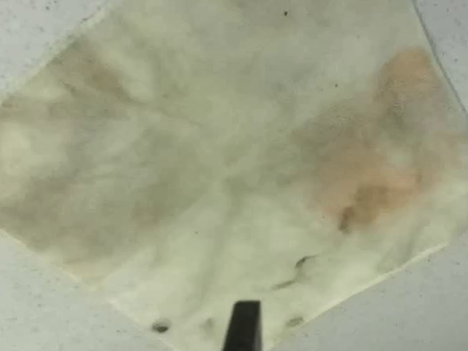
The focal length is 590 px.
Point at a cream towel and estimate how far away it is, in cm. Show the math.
Position in the image: (243, 139)
Edges: (78, 279), (419, 15)
Span in pixels = √((419 − 78)² + (279 − 15)²) = 431 px
Physical span ≈ 28.8 cm
Depth = focal length × physical span ÷ span in pixels = 590 × 28.8 ÷ 431 = 39.4 cm
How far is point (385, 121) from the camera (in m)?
0.394
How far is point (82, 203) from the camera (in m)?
0.385
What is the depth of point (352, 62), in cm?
36.1
